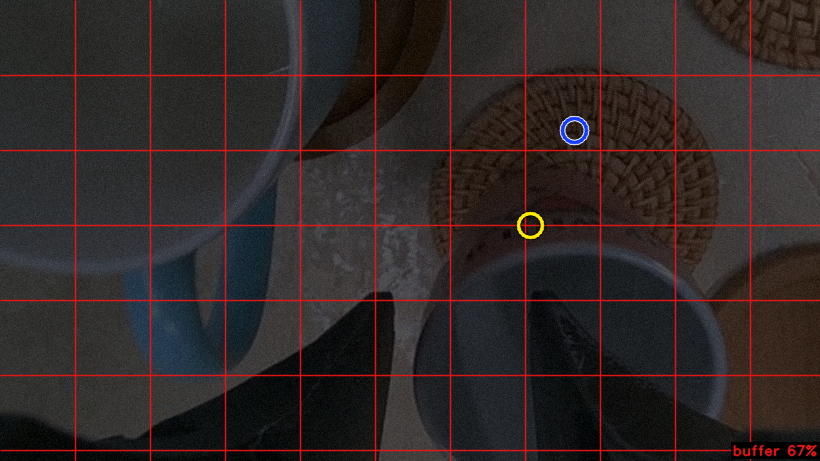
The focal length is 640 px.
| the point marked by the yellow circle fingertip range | 26 mm |
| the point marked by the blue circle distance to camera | 212 mm |
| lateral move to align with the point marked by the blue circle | Right by 35 mm |
